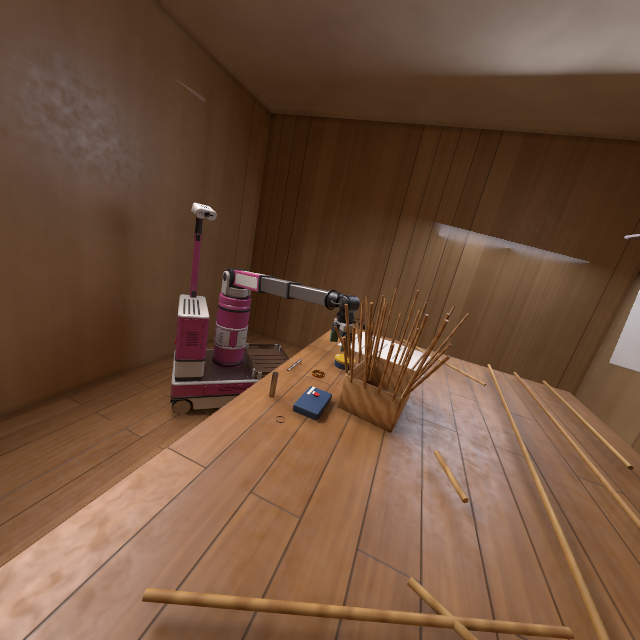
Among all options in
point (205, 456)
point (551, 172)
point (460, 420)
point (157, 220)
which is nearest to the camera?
point (205, 456)

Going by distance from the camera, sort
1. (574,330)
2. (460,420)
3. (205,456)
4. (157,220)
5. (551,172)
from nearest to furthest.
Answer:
1. (205,456)
2. (460,420)
3. (157,220)
4. (551,172)
5. (574,330)

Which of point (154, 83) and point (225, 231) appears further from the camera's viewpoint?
point (225, 231)

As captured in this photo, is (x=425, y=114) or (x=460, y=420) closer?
(x=460, y=420)

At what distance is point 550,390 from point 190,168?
9.442 ft

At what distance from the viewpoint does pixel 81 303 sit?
69.53 inches

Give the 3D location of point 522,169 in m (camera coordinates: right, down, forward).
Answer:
(1.688, -1.255, 2.314)

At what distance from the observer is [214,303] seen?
2.96 meters

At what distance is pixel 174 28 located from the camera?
1.82 meters

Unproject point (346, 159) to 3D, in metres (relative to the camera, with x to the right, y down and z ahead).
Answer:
(0.265, -1.603, 2.773)

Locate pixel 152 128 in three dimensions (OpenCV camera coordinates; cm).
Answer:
(-112.7, -128.9, 186.8)

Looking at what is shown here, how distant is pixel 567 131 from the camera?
83.74 inches

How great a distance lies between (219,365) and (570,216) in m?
3.02

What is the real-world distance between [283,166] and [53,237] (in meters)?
2.19

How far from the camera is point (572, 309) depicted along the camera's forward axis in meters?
2.38

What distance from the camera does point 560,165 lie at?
2227 mm

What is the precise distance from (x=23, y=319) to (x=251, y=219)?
215.5 cm

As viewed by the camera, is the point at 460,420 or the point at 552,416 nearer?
the point at 460,420

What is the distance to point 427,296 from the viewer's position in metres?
2.76

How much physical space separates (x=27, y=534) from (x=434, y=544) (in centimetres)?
148.1

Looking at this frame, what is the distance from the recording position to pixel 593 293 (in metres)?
2.31

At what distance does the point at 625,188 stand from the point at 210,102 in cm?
330.0

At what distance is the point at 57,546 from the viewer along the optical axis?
0.44 m
